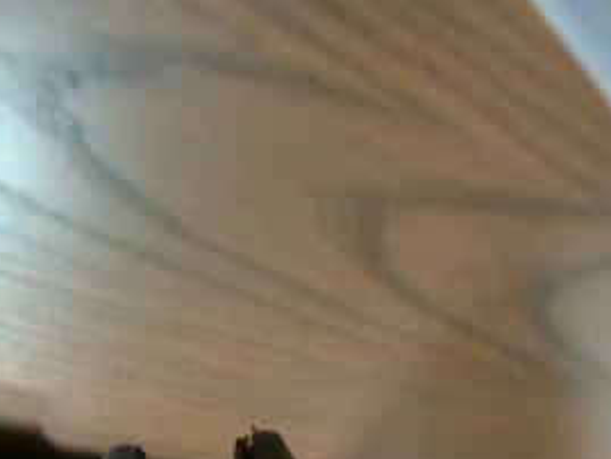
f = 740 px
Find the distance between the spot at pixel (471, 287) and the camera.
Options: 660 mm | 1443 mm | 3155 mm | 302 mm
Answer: 302 mm
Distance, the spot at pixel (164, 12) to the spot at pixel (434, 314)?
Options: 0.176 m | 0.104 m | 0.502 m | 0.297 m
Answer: 0.176 m
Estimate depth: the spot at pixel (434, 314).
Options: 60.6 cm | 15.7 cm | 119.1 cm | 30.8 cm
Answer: 30.8 cm
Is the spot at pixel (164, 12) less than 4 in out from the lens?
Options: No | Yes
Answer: No
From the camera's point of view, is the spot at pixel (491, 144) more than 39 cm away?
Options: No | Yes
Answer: No
